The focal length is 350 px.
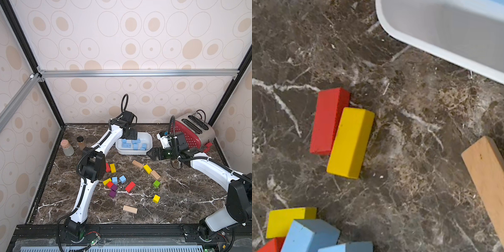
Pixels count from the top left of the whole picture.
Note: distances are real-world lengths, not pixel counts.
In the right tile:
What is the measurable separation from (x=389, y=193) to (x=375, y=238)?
3.6 centimetres

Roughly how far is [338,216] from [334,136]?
0.070 m

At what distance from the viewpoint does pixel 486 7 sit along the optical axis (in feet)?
0.974

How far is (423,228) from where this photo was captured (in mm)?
293

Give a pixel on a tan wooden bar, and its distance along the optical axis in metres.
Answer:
(498, 192), 0.239 metres

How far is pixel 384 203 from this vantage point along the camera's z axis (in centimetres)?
32.7

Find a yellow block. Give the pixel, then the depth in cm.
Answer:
(284, 220), 38.8 cm

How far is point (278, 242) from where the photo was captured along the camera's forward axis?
0.362 meters

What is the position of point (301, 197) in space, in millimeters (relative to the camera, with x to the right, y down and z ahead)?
(-67, 66, 401)

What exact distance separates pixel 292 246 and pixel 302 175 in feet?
0.264

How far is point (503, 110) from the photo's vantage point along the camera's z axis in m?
0.266

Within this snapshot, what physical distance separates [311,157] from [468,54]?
0.196m

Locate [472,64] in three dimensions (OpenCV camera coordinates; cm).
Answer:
(5.9, -3.7, 21.7)

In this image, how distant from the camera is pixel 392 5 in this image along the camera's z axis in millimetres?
296

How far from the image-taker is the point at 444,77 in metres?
0.314

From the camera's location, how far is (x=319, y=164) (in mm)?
396
